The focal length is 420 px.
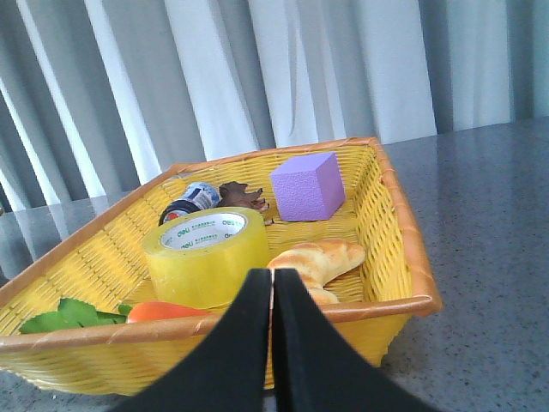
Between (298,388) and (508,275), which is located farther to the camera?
(508,275)

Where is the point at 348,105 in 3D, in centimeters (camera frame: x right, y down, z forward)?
(13.8, -16.2, 75.5)

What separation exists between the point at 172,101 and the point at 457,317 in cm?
64.9

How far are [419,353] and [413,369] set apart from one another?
14mm

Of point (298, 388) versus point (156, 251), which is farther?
point (156, 251)

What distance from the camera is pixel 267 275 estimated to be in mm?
107

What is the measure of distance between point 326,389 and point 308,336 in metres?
0.017

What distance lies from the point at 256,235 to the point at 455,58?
536mm

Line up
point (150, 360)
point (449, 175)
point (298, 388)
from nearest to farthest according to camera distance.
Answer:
point (298, 388) < point (150, 360) < point (449, 175)

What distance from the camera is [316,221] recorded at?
1.558 feet

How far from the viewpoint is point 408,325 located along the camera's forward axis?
291 millimetres

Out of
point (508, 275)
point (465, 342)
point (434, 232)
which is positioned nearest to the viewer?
point (465, 342)

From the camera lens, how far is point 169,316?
10.53 inches

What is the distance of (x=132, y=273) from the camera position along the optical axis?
0.414m

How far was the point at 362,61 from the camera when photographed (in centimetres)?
73.7

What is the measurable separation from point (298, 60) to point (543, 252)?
48.9cm

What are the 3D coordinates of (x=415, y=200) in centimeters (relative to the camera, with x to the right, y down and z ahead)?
(16.7, 0.5, 49.0)

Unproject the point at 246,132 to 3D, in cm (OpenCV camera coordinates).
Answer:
(-4.5, -11.4, 76.2)

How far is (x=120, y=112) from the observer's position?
0.773 meters

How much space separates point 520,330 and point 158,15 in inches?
28.38

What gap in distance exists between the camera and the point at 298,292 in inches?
3.80

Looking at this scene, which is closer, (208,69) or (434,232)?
(434,232)

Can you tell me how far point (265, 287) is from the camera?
99 mm
